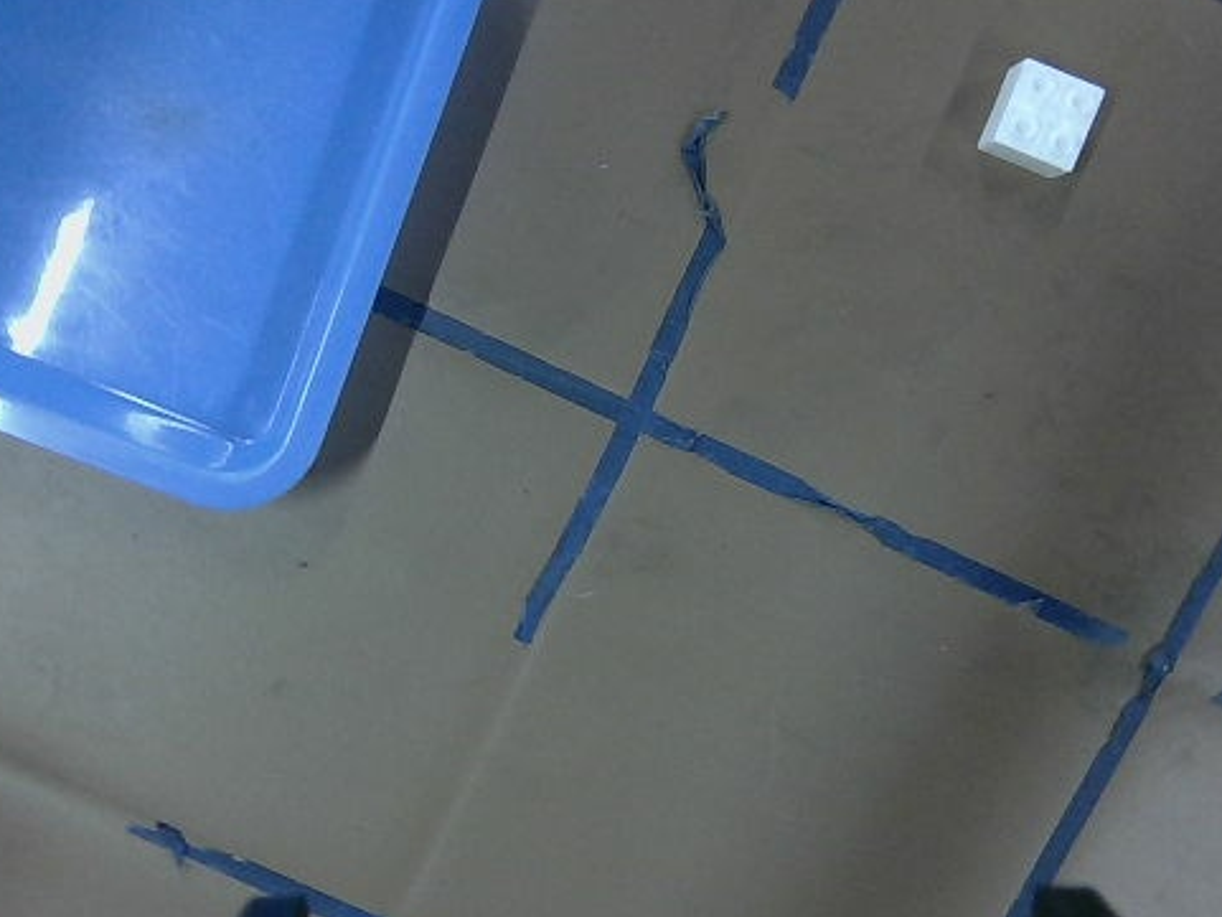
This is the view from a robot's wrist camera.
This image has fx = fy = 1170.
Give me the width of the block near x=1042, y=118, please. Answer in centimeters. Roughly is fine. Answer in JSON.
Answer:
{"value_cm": 4}
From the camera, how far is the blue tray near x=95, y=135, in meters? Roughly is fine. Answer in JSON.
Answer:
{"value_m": 0.45}
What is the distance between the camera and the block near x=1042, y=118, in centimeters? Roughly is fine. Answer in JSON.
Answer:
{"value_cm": 43}
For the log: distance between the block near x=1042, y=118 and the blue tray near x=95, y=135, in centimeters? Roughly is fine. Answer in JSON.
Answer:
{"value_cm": 36}
